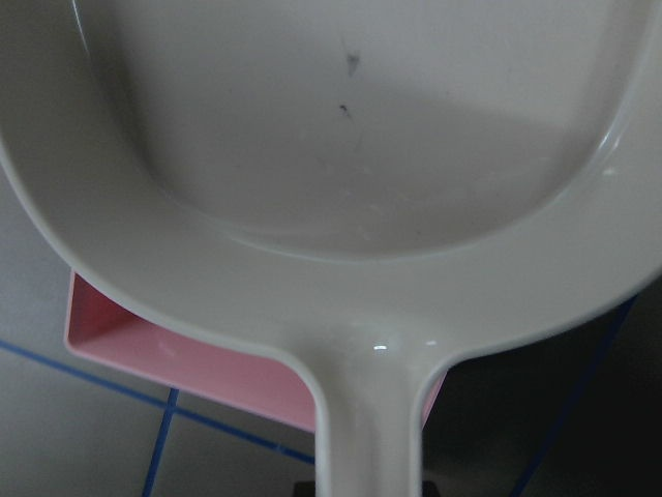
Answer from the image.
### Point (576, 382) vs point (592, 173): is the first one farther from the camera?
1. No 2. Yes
2

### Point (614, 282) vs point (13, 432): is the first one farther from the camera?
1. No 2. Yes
1

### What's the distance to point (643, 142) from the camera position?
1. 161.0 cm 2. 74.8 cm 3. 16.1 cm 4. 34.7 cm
3

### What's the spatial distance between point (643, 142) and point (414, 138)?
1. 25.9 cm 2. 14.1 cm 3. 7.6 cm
3

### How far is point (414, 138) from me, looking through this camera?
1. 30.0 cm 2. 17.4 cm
2

